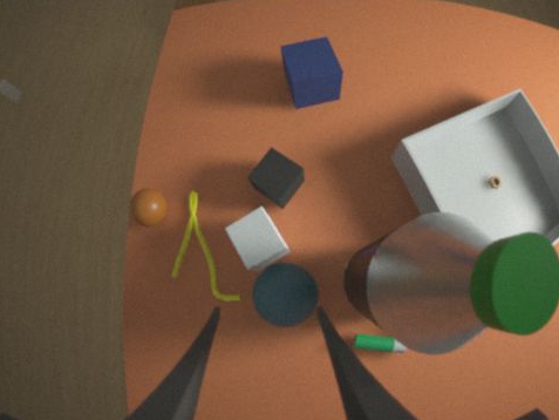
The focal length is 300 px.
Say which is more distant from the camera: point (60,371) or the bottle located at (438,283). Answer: point (60,371)
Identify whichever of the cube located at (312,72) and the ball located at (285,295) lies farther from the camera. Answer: the cube
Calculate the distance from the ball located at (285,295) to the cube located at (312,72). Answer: 20.5 cm
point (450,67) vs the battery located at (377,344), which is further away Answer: point (450,67)
